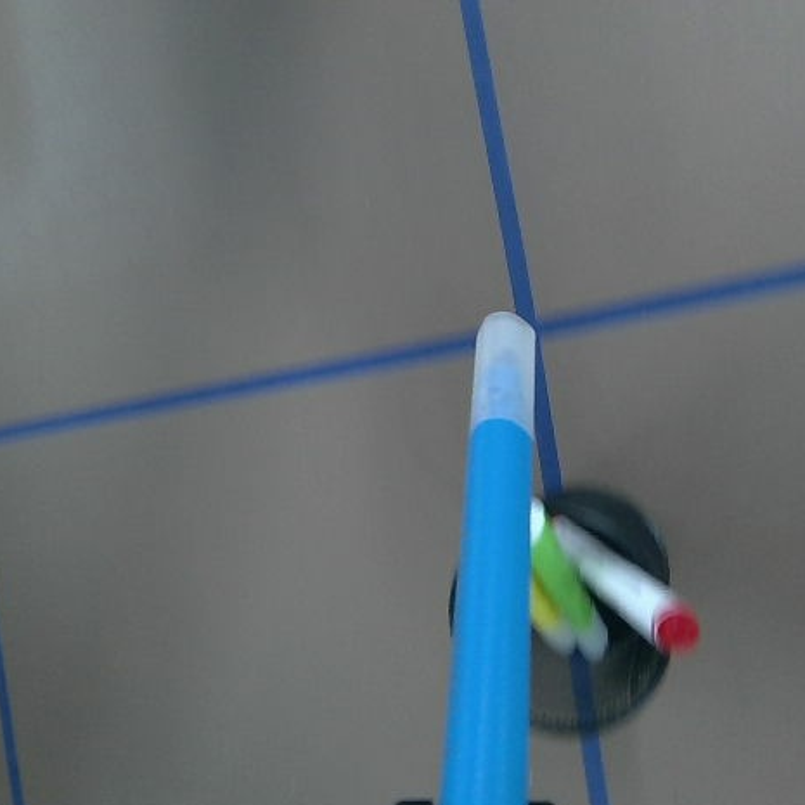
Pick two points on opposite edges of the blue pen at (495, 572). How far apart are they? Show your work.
Actual size ≈ 1.5 cm
Endpoints: (459, 570), (528, 574)
Size in pixels = √((528 - 459)² + (574 - 570)²) = 69 px
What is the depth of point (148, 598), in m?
0.509
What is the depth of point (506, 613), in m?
0.164
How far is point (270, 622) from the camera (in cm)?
47.9
